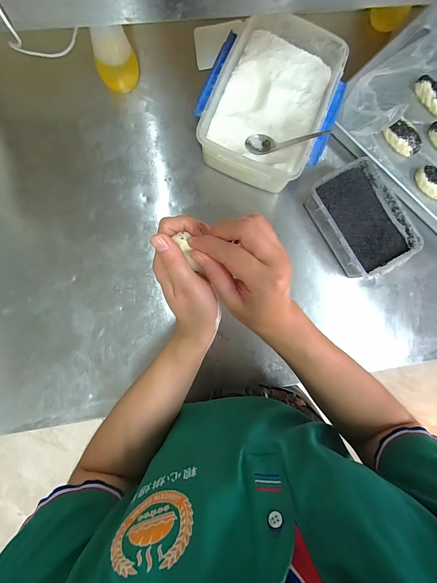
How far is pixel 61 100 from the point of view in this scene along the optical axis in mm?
613

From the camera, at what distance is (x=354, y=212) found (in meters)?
0.571

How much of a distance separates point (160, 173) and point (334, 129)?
369 mm

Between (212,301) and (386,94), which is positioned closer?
(212,301)

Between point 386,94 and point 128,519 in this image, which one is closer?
point 128,519

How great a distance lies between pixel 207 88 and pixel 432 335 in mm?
663

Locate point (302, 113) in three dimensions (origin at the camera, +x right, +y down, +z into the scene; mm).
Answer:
(174, -367, 593)

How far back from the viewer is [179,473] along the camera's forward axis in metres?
0.228

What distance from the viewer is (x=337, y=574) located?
173 mm

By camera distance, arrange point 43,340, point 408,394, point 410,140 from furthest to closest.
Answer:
point 408,394 > point 410,140 > point 43,340

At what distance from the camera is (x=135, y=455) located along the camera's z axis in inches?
12.20

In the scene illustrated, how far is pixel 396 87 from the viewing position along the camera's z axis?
67.4 cm

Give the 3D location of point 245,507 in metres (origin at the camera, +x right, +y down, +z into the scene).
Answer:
(0.018, 0.150, 0.199)

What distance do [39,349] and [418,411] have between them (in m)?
1.745

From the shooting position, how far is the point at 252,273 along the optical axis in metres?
0.233

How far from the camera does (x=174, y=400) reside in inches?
12.62

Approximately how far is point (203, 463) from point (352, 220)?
52.4 centimetres

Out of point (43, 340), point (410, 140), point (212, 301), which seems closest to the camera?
point (212, 301)

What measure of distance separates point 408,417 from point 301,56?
26.98 inches

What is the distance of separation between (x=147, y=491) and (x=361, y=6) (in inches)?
37.88

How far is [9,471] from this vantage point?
1276 millimetres

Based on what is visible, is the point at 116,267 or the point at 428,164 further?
the point at 428,164

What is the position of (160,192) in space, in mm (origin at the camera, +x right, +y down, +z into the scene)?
(-122, -206, 600)
